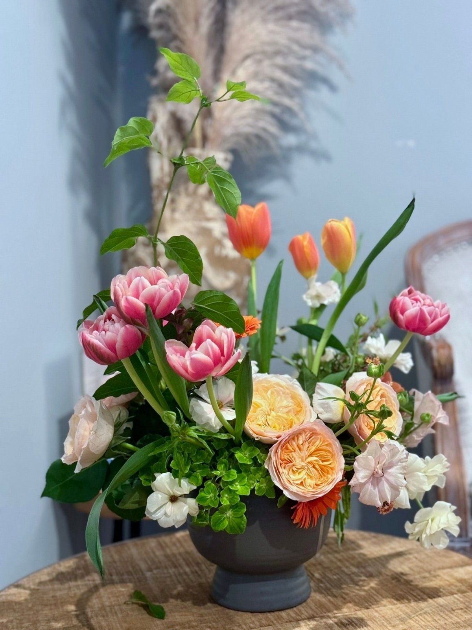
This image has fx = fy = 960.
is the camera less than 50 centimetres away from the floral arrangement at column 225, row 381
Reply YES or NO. NO
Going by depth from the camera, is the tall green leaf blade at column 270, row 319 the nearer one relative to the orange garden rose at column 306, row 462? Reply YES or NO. NO
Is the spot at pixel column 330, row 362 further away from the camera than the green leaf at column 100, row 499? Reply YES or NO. YES
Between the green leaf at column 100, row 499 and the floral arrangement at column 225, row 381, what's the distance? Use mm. ~177 millimetres
